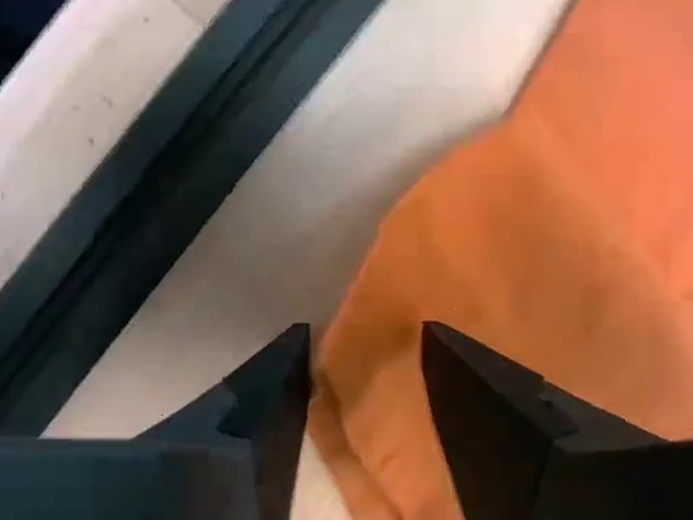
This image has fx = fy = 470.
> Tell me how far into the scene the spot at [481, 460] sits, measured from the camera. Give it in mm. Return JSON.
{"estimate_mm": 79}
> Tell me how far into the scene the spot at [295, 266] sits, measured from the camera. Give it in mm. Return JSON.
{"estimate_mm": 104}
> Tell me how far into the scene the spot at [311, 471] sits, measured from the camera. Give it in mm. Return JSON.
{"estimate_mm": 114}
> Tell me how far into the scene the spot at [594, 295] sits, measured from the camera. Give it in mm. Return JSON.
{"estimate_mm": 121}
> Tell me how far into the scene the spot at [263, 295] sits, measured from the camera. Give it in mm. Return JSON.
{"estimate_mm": 104}
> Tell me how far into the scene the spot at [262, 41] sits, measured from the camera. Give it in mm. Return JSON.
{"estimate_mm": 86}
